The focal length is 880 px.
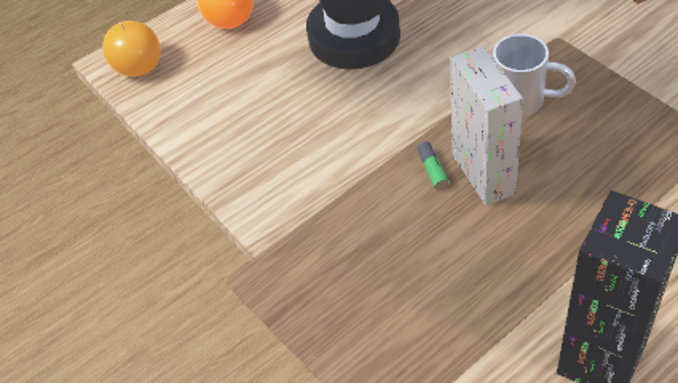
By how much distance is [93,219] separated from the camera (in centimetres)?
228.8

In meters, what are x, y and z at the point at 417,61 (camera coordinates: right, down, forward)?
(0.106, -0.174, 1.185)

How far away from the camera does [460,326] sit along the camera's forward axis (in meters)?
0.924

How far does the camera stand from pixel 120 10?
2.801 meters

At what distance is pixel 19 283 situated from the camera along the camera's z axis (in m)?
2.188

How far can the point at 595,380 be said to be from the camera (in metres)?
0.844

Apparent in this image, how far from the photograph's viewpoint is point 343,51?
1164mm

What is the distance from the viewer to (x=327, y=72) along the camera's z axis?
1191 millimetres

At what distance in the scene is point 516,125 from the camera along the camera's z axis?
93.1 cm

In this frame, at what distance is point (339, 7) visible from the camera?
3.644 feet
